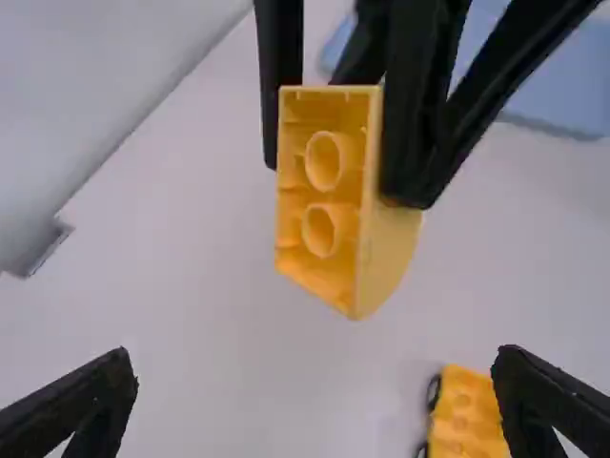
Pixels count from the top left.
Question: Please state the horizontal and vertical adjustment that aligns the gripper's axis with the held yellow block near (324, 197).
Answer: Move 0.2 centimetres right and 4.3 centimetres up.

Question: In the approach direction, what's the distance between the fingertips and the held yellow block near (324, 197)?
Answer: The held yellow block near (324, 197): 0.8 centimetres.

